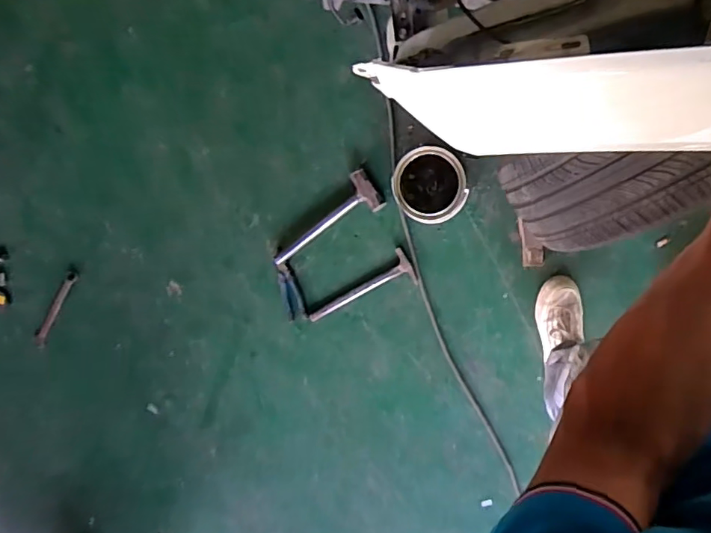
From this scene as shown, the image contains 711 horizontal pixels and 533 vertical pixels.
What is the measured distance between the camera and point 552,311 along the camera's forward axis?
4.022 ft

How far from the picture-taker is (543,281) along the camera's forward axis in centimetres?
127.7

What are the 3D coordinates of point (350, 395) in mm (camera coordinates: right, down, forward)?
(-10, 343, 1418)

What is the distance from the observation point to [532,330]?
1.29 m

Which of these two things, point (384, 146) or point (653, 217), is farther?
point (384, 146)

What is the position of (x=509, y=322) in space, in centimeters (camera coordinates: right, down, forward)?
(39.2, 14.3, 130.9)

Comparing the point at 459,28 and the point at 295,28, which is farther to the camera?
the point at 295,28

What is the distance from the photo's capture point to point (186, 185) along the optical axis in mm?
1480

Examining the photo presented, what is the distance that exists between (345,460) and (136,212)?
863 millimetres

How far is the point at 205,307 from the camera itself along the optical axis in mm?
1454

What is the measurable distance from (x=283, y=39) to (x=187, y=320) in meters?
0.77

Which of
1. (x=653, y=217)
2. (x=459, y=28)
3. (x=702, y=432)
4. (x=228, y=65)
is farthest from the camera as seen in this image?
(x=228, y=65)

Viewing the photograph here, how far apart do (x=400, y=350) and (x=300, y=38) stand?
82.1 centimetres

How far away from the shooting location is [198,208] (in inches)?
58.13

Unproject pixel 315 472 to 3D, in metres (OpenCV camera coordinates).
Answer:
(-0.105, 0.558, 1.446)

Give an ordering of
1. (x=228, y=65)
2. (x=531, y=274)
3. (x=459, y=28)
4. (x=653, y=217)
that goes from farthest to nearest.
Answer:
(x=228, y=65) → (x=531, y=274) → (x=653, y=217) → (x=459, y=28)

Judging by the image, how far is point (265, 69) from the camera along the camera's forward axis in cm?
136.4

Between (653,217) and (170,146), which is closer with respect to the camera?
(653,217)

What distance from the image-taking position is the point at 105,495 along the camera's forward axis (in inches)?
60.19

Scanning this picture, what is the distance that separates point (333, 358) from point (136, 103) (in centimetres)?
85.8

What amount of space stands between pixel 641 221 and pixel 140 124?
4.241ft

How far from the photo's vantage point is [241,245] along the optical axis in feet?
4.66

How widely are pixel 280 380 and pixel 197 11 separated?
99.2 centimetres
